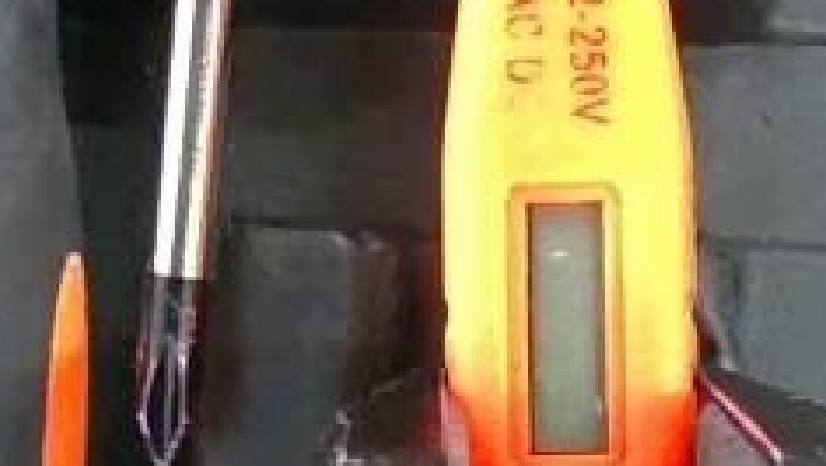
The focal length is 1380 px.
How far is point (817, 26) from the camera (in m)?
0.116
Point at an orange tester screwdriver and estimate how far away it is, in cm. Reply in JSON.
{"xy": [572, 348], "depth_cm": 9.1}
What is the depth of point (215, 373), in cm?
10.7
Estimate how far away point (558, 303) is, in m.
0.092
